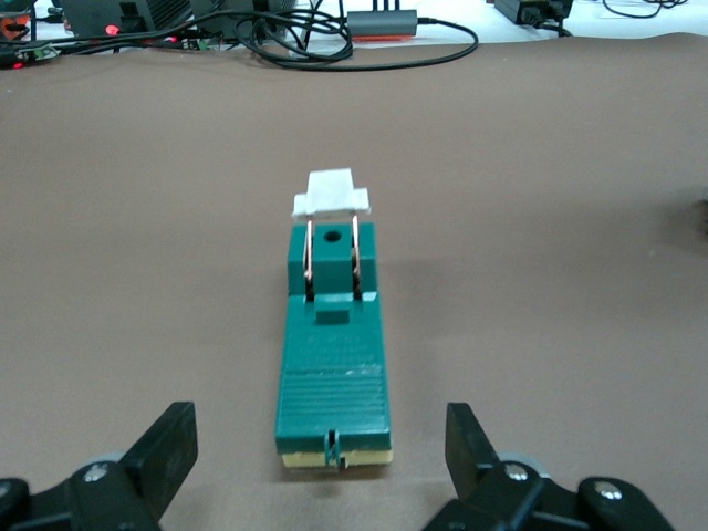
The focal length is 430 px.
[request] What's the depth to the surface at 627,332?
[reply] 215 millimetres
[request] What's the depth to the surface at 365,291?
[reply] 199 millimetres
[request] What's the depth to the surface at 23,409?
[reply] 195 millimetres
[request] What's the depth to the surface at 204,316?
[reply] 232 millimetres
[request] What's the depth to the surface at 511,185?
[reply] 312 millimetres
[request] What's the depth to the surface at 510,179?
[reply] 317 millimetres
